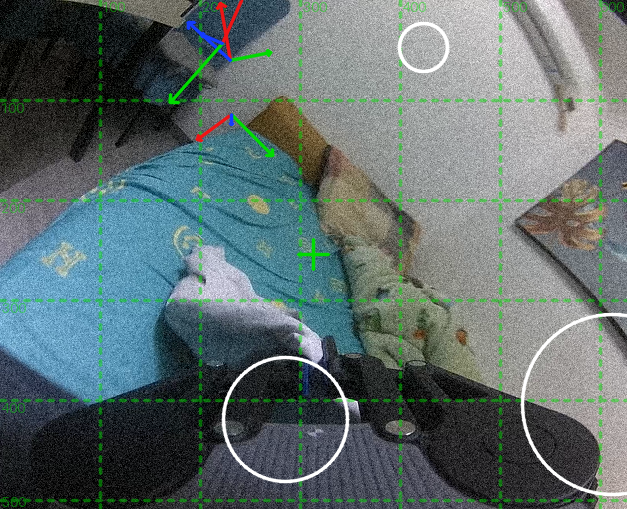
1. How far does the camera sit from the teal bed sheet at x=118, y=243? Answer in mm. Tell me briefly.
Roughly 326 millimeters from the viewpoint.
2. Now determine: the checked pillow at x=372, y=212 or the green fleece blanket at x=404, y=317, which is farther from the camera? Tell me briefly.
The checked pillow, I'd say.
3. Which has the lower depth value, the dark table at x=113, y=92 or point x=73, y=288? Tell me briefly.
point x=73, y=288
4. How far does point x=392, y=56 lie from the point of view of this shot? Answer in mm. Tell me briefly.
Approximately 1097 millimeters.
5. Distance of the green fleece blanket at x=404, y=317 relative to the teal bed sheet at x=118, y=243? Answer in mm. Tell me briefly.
Around 730 millimeters.
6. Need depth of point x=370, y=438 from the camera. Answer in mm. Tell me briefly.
About 58 millimeters from the camera.
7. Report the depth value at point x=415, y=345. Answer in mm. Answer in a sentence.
The depth is 796 millimeters.
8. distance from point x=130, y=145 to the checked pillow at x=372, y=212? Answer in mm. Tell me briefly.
Somewhere around 1152 millimeters.
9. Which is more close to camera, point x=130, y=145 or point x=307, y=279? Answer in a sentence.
Point x=307, y=279 is closer.
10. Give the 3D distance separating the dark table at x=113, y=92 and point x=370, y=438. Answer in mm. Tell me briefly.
Around 1028 millimeters.
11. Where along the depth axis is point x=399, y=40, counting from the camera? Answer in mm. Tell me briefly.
Close to 1044 millimeters.
